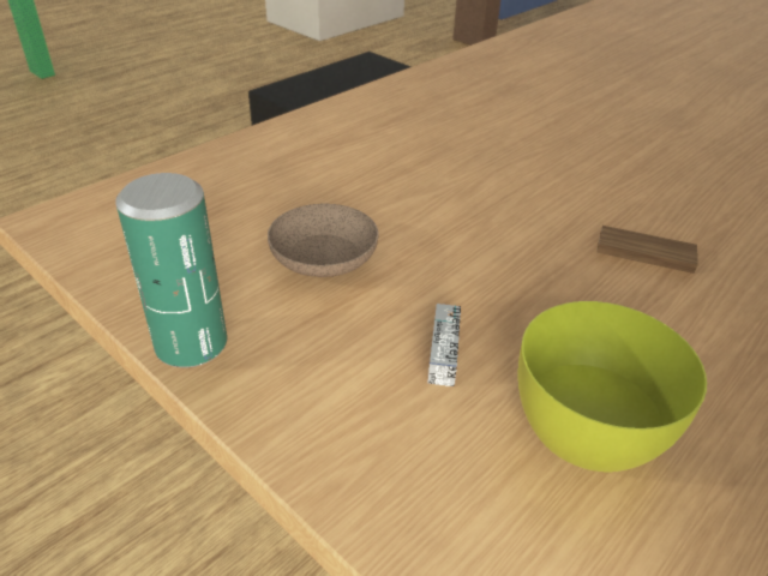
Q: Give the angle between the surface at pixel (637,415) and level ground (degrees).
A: 0
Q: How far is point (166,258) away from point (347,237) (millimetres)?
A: 218
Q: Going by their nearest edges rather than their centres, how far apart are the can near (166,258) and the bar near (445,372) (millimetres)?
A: 152
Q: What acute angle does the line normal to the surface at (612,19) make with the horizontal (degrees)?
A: 90
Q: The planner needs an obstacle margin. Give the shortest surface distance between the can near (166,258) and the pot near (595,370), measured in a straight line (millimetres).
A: 210
